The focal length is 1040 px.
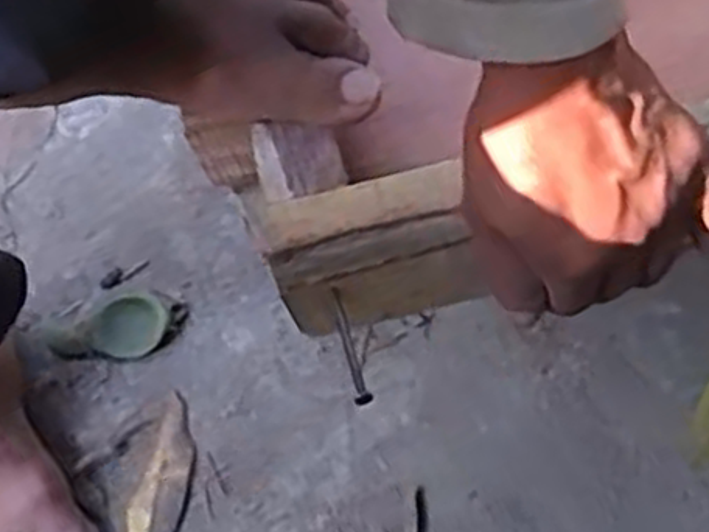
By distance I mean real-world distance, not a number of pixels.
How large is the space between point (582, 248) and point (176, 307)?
518 millimetres

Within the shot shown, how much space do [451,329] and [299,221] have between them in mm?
396

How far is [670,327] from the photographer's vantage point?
2.639 feet

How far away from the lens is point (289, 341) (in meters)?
0.838

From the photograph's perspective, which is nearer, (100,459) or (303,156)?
(303,156)

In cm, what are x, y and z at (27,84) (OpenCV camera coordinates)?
(-12.9, -7.3, 43.4)

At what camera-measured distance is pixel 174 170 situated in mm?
931

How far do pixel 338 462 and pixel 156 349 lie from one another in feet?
0.584

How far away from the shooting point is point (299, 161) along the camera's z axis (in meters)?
0.471

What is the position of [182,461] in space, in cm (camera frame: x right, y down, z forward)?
(-12.4, 14.4, 80.7)

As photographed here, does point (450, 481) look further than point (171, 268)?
No

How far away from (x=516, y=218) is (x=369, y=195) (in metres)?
0.076

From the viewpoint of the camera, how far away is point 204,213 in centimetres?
90.3

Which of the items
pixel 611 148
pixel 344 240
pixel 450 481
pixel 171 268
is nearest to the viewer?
pixel 611 148

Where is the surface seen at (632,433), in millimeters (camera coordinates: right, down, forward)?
(208, 126, 771)

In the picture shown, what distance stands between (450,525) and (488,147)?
42.4 cm

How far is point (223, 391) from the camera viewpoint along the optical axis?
83.0cm

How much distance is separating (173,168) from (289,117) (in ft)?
1.571

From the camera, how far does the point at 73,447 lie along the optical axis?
81.3 cm

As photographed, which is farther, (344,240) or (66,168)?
(66,168)

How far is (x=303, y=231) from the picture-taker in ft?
1.472

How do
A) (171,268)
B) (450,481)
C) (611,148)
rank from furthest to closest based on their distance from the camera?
(171,268)
(450,481)
(611,148)

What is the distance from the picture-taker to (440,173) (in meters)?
0.448
